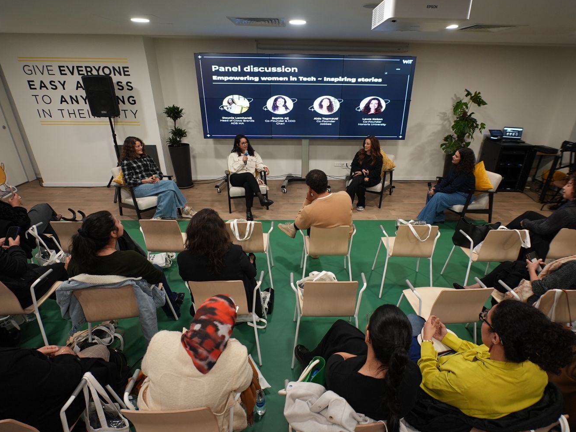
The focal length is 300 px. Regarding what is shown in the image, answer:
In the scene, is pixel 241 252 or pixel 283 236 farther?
pixel 283 236

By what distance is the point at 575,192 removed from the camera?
2907 mm

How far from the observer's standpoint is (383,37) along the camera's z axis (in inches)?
204

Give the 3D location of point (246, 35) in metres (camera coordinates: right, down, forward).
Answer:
(-0.69, -3.07, 5.14)

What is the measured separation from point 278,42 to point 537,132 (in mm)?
5951

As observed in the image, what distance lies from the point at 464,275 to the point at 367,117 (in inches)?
143

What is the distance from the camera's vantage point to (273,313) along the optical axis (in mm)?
3033

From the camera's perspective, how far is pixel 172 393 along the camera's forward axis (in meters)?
1.41

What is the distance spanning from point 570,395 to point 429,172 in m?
5.67

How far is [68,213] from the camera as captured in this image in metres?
5.29

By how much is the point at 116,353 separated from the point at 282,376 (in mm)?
1197

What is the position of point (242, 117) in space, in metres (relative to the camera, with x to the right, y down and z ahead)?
(-0.89, -1.96, 6.04)

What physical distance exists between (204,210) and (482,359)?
1.94 metres

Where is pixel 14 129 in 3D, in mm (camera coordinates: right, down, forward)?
(-5533, -1766, 6465)

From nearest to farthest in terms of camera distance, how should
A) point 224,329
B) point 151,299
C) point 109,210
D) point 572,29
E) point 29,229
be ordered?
point 224,329
point 151,299
point 29,229
point 572,29
point 109,210

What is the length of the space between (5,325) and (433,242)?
3981mm

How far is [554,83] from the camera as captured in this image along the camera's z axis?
6001 millimetres

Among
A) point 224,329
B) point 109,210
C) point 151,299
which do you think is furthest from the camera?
point 109,210

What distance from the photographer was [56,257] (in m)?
3.20

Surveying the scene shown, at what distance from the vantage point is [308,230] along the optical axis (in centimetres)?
360

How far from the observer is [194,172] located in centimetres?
682

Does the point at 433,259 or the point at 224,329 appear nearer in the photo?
the point at 224,329

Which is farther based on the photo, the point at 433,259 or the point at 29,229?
the point at 433,259
